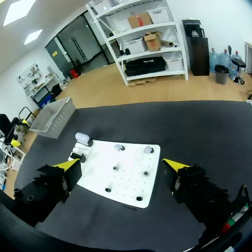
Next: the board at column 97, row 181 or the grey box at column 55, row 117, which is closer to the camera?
board
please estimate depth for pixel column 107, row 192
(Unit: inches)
9.4
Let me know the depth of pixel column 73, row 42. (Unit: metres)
2.914
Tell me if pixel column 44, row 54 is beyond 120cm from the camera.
Yes.
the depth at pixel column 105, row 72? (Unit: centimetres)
315.7
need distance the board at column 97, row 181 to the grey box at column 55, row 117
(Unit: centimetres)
37.7
